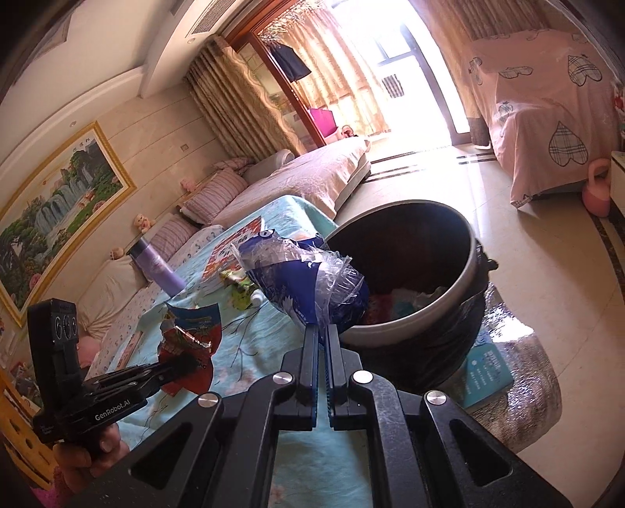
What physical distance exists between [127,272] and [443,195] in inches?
103.09

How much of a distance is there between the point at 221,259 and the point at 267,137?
2.336m

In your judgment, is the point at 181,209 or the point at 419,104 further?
the point at 419,104

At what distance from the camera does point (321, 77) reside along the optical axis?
2.758m

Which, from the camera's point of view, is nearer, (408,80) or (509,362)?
(509,362)

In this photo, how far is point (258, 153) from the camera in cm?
256.9

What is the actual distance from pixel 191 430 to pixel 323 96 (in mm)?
3995

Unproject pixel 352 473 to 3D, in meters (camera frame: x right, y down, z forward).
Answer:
(0.024, 0.142, 0.120)

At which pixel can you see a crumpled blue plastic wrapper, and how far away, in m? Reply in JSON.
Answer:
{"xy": [309, 285], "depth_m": 0.128}

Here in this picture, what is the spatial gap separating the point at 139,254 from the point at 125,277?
1807 mm

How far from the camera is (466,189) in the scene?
3.702 feet

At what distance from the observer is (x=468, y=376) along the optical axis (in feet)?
0.973

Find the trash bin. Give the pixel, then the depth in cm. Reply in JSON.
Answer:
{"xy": [461, 297], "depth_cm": 16.9}

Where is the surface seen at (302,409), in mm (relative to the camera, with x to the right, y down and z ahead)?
(-5, 47, 70)

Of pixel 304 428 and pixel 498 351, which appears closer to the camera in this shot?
pixel 304 428

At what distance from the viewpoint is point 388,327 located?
0.573ft

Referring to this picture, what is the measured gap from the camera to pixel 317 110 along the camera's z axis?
2.847 meters

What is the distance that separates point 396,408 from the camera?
62 mm

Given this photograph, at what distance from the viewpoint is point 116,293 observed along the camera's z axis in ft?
5.378

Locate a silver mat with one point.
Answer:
(520, 375)
